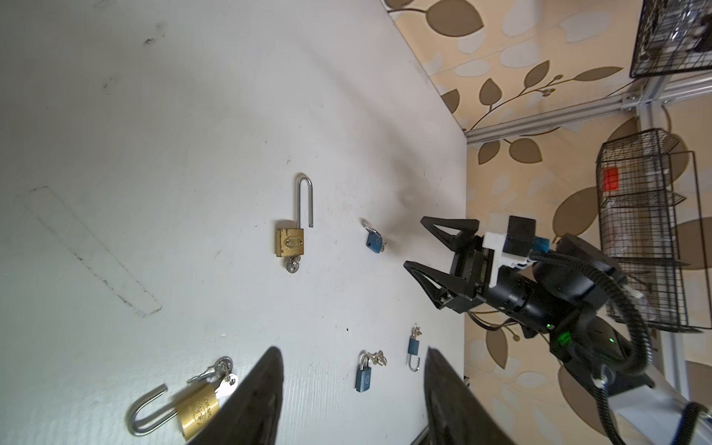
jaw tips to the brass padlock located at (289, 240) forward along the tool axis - 15 centimetres
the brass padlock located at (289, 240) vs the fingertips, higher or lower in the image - higher
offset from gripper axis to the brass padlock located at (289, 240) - 6 centimetres to the left; 4 centimetres down
